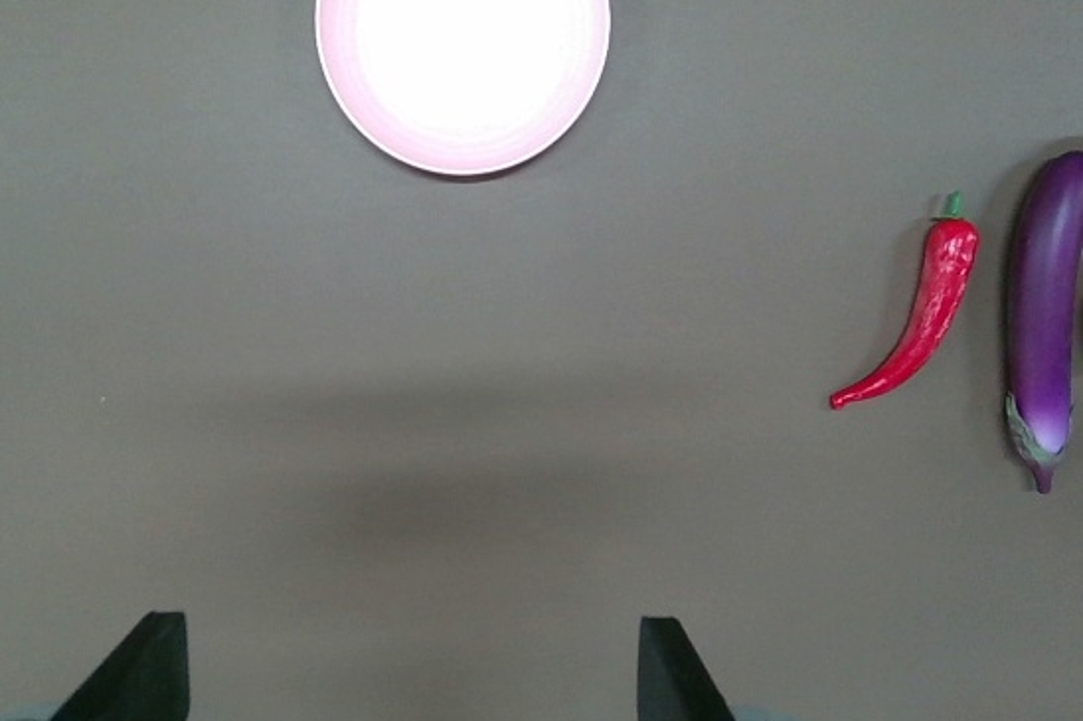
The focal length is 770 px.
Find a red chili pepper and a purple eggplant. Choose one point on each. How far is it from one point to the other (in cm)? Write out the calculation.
Red chili pepper: pixel (914, 324), depth ≈ 56.1 cm
Purple eggplant: pixel (1046, 320), depth ≈ 54.1 cm
Gap across the image ≈ 8.4 cm
Depth gap = 56.1 - 54.1 = 2.0 cm
Total distance = √(gap across the image² + depth gap²) = √(8.4² + 2.0²) = 8.6 cm
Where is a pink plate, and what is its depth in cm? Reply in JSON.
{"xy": [463, 20], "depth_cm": 52.6}
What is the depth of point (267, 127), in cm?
54.4
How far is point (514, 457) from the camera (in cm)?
58.5
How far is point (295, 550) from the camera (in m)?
0.596
